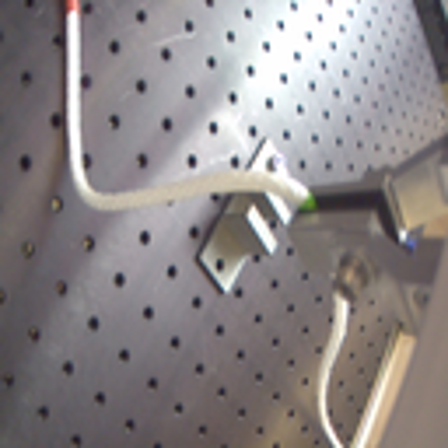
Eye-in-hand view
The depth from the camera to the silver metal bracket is 244 millimeters.
